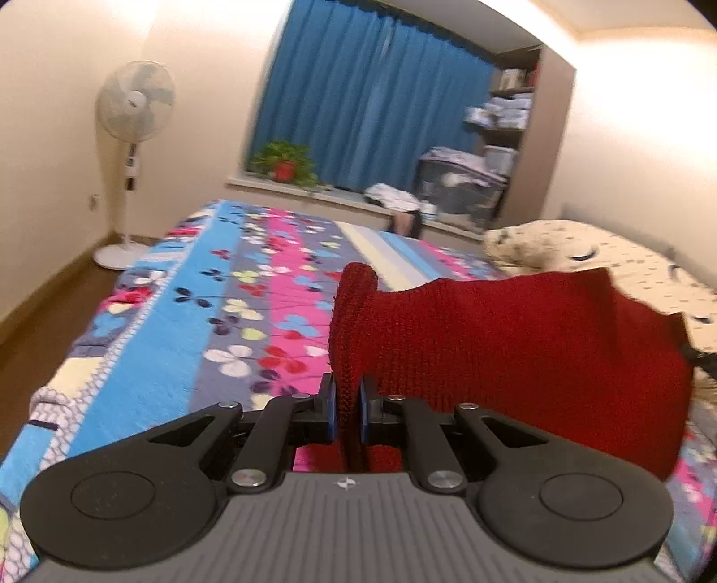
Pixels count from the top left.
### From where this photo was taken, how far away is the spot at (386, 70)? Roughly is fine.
Roughly 2.2 m.

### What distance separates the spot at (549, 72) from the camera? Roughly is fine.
Roughly 1.8 m.

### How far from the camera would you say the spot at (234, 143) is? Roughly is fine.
Roughly 1.7 m.

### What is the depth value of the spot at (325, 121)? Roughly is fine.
Roughly 2.3 m.

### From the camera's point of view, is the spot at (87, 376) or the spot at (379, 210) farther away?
The spot at (379, 210).

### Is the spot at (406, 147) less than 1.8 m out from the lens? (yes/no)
No.

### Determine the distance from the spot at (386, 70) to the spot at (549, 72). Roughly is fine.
Roughly 1.3 m.

